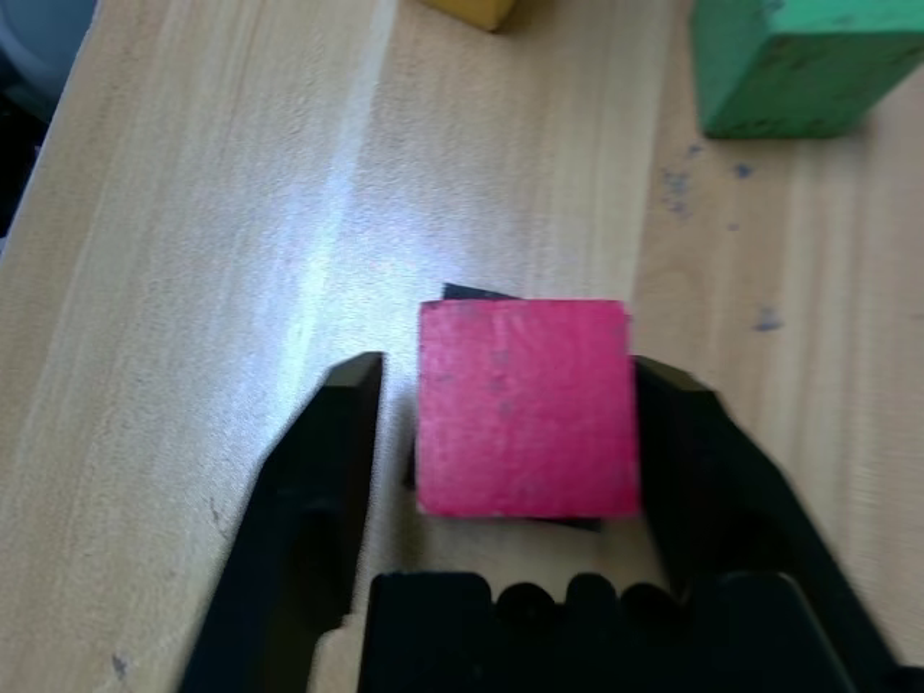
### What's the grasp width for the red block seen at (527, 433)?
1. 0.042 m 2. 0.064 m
1. 0.042 m

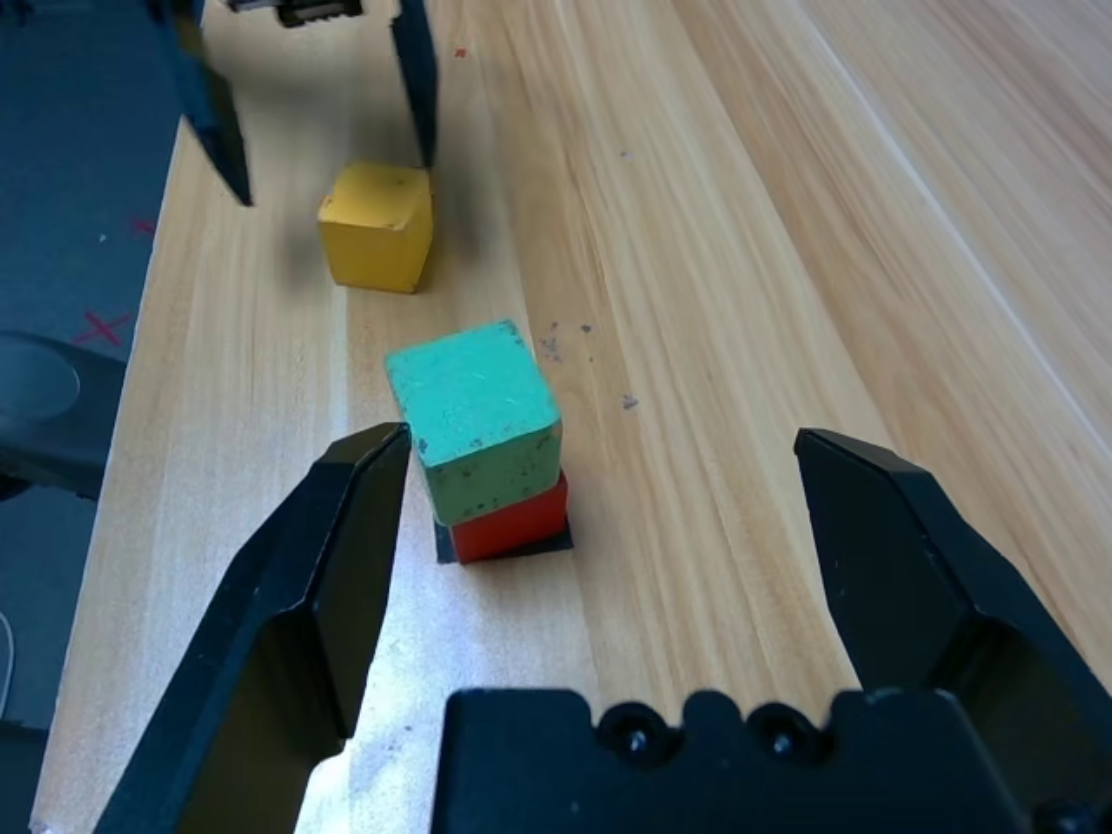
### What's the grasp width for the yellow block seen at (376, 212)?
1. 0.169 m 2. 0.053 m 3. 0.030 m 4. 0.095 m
2. 0.053 m

